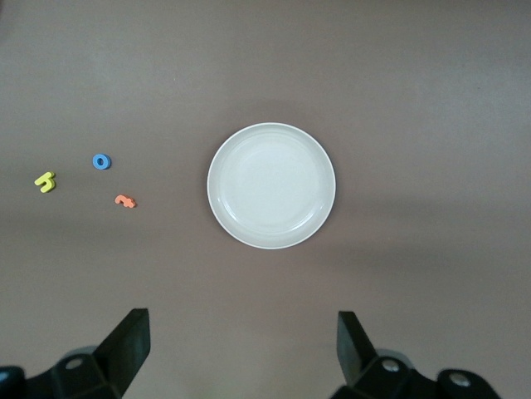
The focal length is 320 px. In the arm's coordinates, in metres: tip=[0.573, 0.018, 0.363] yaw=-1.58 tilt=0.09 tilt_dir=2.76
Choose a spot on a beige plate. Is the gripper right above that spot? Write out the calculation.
Beige plate: pixel (272, 184)
Where the gripper would land: (265, 193)
Gap right in the image ≈ 0.011 m
Gap up in the image ≈ 0.013 m
Image right, in the arm's axes = (cos(yaw), sin(yaw)) = (cos(-1.58), sin(-1.58)) = (-0.009, -1.000)
Image up, in the arm's axes = (-sin(yaw), cos(yaw)) = (1.000, -0.009)
Move = gap right * image right + gap up * image up = 0.011 * (-0.009, -1.000) + 0.013 * (1.000, -0.009) = (0.013, -0.011) m
Target = tip + move = (0.573, 0.018) + (0.013, -0.011) = (0.586, 0.007) m
Length of the move = sqrt(0.013^2 + (-0.011)^2) = 0.017 m
Lined up (within 0.02 m)? 0.017 < 0.02, so yes
